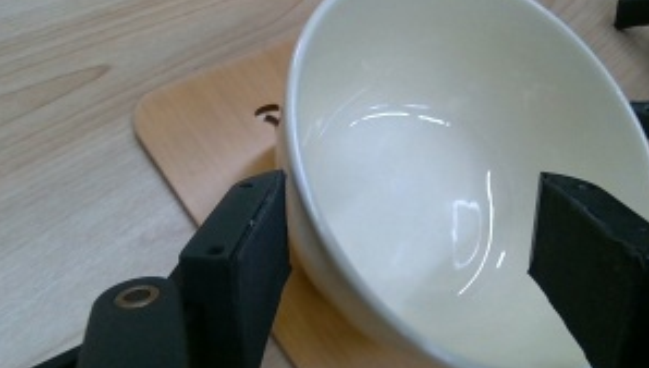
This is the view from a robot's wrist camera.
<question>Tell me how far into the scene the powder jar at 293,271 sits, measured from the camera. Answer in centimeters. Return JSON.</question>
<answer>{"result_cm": null}</answer>
<question>Can you see a white bowl? Return JSON.</question>
<answer>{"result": true}</answer>
<question>How far are the point at 380,192 and the orange-brown wooden coaster at 203,127 from each other, in centimeters? Return JSON.</question>
<answer>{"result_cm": 6.6}</answer>
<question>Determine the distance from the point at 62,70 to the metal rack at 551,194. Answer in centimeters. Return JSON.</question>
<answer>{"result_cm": null}</answer>
<question>Report the depth value at the point at 408,86. Answer in centimeters. Return JSON.</question>
<answer>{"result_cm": 17.1}</answer>
<question>Along the viewing direction, how far away is the point at 373,116, in centimeters? Return JSON.</question>
<answer>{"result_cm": 17.4}</answer>
